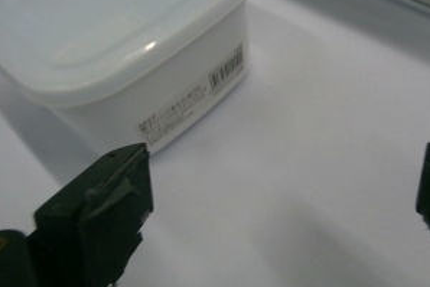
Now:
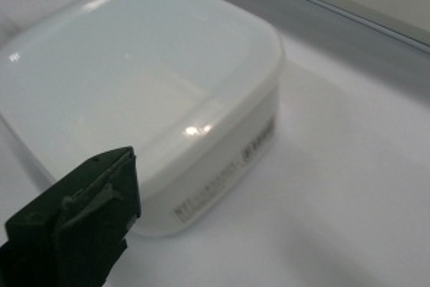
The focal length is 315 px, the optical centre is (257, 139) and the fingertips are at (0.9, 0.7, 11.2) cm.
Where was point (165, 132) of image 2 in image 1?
[124, 41]
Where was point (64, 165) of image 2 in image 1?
[35, 75]
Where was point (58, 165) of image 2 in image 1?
[29, 75]
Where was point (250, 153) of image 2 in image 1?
[218, 81]
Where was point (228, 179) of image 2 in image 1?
[196, 105]
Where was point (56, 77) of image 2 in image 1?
out of view
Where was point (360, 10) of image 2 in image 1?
out of view
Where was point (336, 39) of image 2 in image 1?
out of view
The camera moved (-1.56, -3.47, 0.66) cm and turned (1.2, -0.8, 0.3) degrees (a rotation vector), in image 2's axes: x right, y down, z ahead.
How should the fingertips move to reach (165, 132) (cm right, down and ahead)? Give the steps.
Match in image 1: (124, 41)
Lens distortion: small
Without the rotation = (124, 41) rotated by (-1.2, 0.8, -0.3) degrees = (129, 49)
Disparity in y = 49 − 132 = -83 px
Pixels from centre = 49 − 139 = -90 px
Depth = (focal length × move down − pixels from centre × move ahead) ÷ disparity = (315 × (-3.47) − (-90) × 0.66) ÷ (-83) = (-1093.05 − (-59.4)) ÷ (-83) = -1033.65 ÷ (-83) = 12.5 cm
Right of the camera = (x − centre x) × depth ÷ focal length = (165 − 257) × 12.5 ÷ 315 = -3.7 cm
Down from the camera = (y − centre y) × depth ÷ focal length = (132 − 139) × 12.5 ÷ 315 = -0.3 cm
Offset = (right, down, depth) − fingertips = (-3.7, -0.3, 12.5) − (0.9, 0.7, 11.2) = (-4.6, -1.0, 1.3) cm
Between the fingers? maybe
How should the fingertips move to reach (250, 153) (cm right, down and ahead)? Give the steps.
Match in image 1: (218, 81)
Lens distortion: small
Without the rotation = (218, 81) rotated by (-1.2, 0.8, -0.3) degrees = (222, 88)
Disparity in y = 88 − 153 = -65 px
Pixels from centre = 88 − 139 = -51 px
Depth = (focal length × move down − pixels from centre × move ahead) ÷ disparity = (315 × (-3.47) − (-51) × 0.66) ÷ (-65) = (-1093.05 − (-33.66)) ÷ (-65) = -1059.39 ÷ (-65) = 16.3 cm
Right of the camera = (x − centre x) × depth ÷ focal length = (250 − 257) × 16.3 ÷ 315 = -0.4 cm
Down from the camera = (y − centre y) × depth ÷ focal length = (153 − 139) × 16.3 ÷ 315 = 0.7 cm
Offset = (right, down, depth) − fingertips = (-0.4, 0.7, 16.3) − (0.9, 0.7, 11.2) = (-1.3, 0.0, 5.1) cm
Between the fingers? no
